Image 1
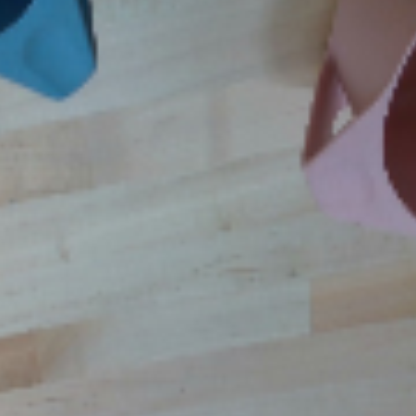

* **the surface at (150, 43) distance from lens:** 31.2cm.
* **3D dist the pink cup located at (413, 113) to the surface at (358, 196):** 7.8cm.
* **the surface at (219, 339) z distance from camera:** 38.2cm.
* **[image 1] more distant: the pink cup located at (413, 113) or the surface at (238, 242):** The surface at (238, 242).
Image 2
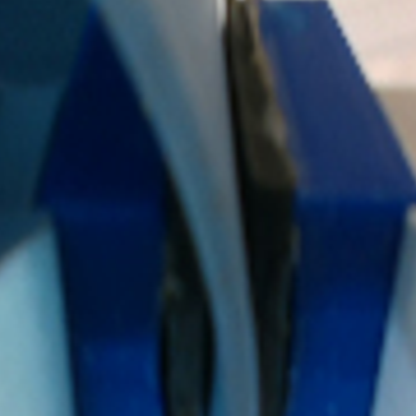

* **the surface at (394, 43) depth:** 19.9cm.
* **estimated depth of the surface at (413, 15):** 19.5cm.
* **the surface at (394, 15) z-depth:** 19.5cm.
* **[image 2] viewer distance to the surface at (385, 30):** 19.7cm.
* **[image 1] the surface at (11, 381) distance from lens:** 38.7cm.
